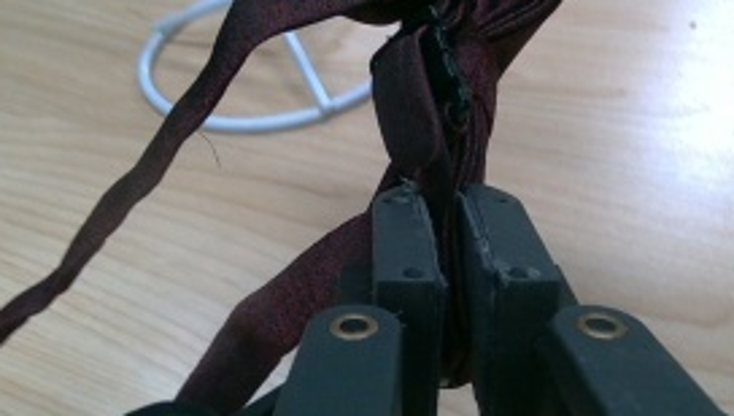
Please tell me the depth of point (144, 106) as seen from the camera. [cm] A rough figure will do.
I'd estimate 27 cm.

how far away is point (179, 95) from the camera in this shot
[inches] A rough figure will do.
It's roughly 11 in from the lens.

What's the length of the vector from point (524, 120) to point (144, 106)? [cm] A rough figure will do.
About 17 cm.

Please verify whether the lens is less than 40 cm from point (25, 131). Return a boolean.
True

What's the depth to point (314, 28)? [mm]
Maybe 298 mm.

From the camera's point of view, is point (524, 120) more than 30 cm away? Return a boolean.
False

